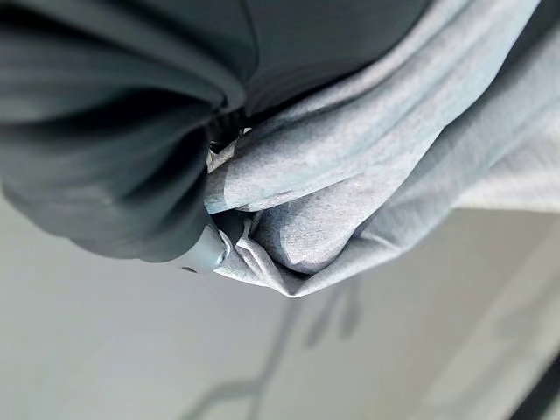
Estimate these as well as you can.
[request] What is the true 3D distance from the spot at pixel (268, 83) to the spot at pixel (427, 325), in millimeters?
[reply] Approximately 505 mm.
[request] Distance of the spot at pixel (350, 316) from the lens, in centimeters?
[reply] Approximately 42.2 cm.
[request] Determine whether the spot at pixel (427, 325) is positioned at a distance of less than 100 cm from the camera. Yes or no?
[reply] Yes.
